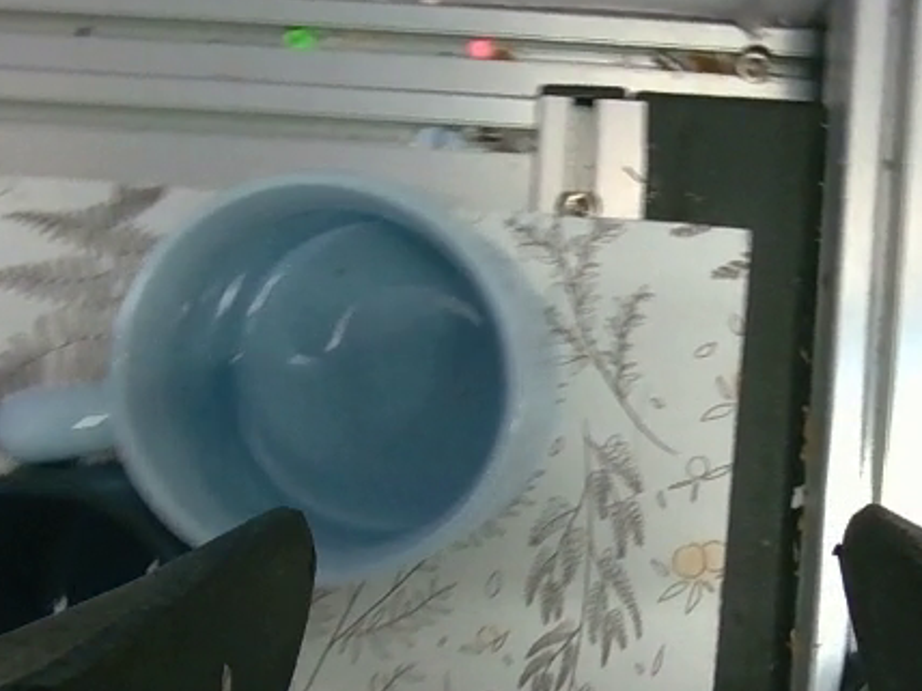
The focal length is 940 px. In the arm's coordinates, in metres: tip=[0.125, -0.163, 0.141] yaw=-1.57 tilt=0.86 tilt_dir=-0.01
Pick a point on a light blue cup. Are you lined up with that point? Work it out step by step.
Light blue cup: at (328, 388)
Spot straight below the gripper: (579, 466)
Offset right in the image ≈ -0.077 m
Offset up in the image ≈ 0.025 m
Image right, in the arm's axes = (cos(yaw), sin(yaw)) = (cos(-1.57), sin(-1.57)) = (0.001, -1.000)
Image up, in the arm's axes = (-sin(yaw), cos(yaw)) = (1.000, 0.001)
Move = offset right × image right + offset up × image up = -0.077 × (0.001, -1.000) + 0.025 × (1.000, 0.001) = (0.025, 0.077) m
Target = tip + move = (0.125, -0.163) + (0.025, 0.077) = (0.150, -0.086) m
Length of the move = √(0.025² + 0.077²) = 0.081 m
Lined up (within 0.02 m)? 0.081 ≥ 0.02, so no
